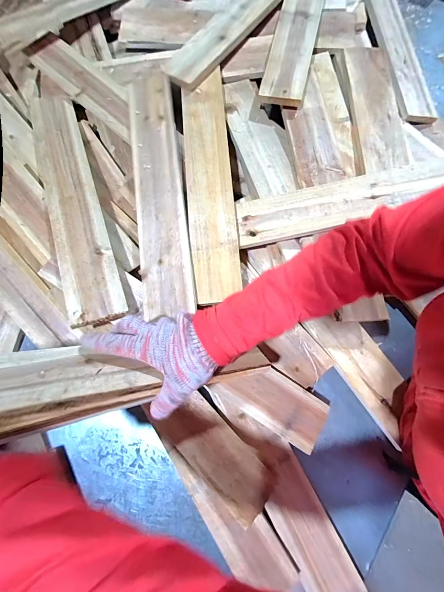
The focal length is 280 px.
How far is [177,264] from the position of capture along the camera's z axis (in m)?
0.43

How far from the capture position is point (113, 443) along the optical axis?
18.59 inches

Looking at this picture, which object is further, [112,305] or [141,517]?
[141,517]

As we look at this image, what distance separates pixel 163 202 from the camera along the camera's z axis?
45.8cm

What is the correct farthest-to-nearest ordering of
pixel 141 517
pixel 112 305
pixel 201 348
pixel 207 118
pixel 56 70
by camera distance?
pixel 56 70 → pixel 207 118 → pixel 141 517 → pixel 112 305 → pixel 201 348

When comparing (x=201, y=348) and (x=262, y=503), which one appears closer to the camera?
(x=201, y=348)

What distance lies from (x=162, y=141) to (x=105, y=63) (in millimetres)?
278

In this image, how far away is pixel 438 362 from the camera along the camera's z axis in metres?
0.21

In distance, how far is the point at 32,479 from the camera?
7.94 inches

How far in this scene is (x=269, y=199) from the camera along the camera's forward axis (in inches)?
18.44

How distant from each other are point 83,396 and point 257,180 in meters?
0.43

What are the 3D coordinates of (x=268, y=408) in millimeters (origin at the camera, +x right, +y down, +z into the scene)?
(70, 170, 421)

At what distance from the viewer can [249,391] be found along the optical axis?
0.42 m

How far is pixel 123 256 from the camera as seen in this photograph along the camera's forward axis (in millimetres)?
483

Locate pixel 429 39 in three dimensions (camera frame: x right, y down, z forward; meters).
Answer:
(0.480, -0.593, 0.642)

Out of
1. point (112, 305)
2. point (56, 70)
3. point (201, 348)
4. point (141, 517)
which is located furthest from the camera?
point (56, 70)

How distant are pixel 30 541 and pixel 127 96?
66.8cm

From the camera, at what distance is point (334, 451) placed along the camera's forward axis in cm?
46.5

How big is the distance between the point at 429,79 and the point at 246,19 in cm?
41.3

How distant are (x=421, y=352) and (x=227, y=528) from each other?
0.39 metres

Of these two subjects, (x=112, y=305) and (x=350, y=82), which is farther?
(x=350, y=82)

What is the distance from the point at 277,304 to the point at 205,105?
0.43 meters

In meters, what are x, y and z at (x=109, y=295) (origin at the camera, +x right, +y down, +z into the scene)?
(-0.164, 0.000, 0.407)
